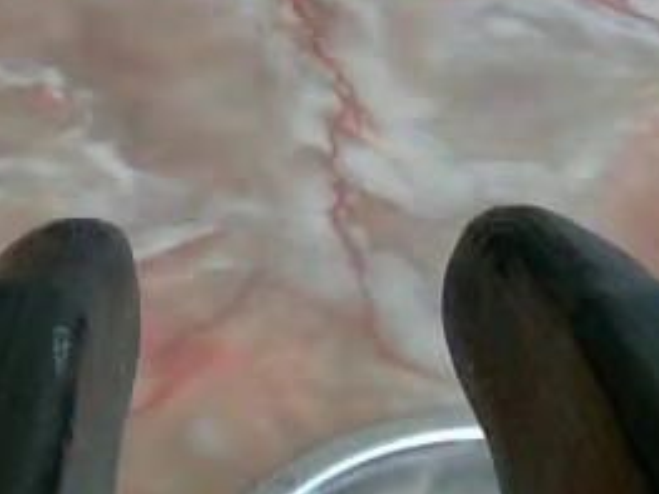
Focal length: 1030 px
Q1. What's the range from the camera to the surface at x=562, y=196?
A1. Around 38.9 cm.

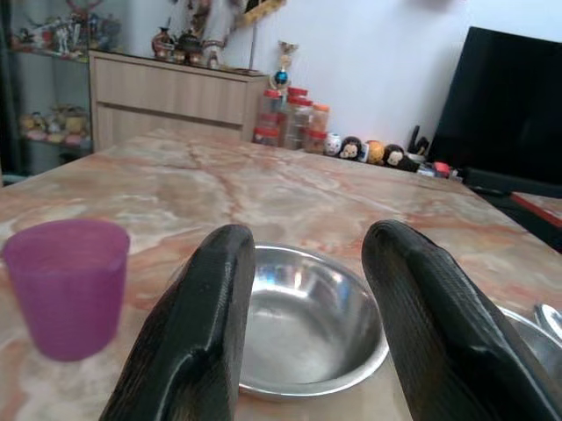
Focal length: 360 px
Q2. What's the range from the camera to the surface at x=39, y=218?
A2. Around 40.9 cm.

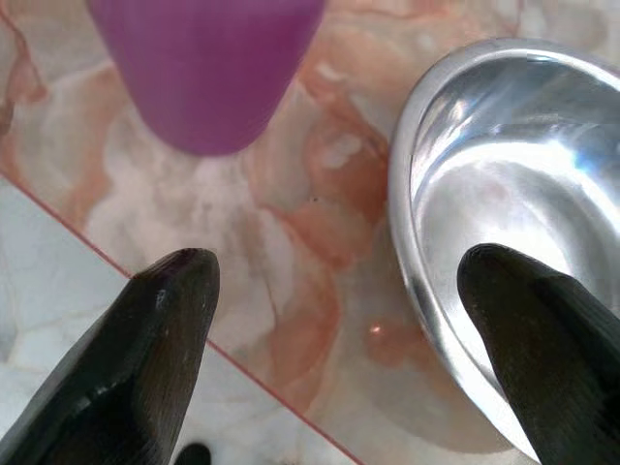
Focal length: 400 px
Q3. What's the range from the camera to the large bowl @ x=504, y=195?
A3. Around 18.1 cm.

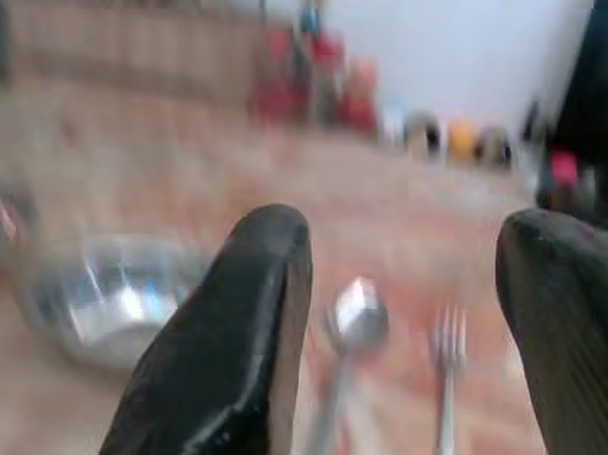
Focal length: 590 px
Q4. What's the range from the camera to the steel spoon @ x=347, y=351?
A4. Around 35.2 cm.

